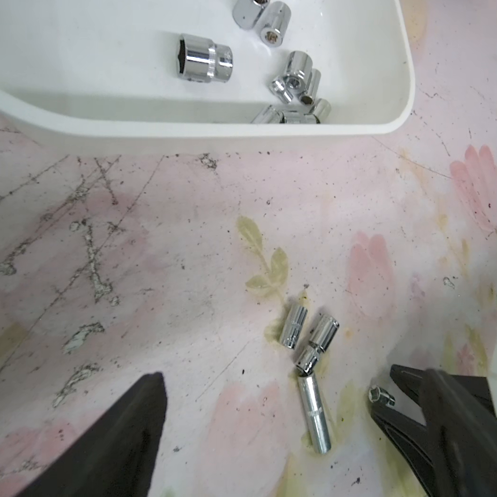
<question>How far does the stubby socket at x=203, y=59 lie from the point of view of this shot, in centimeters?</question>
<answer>20.1 cm.</answer>
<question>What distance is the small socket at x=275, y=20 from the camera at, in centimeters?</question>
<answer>23.6 cm.</answer>
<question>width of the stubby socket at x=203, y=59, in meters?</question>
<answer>0.035 m.</answer>
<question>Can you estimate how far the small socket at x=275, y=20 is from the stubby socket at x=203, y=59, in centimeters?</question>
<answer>7.0 cm.</answer>
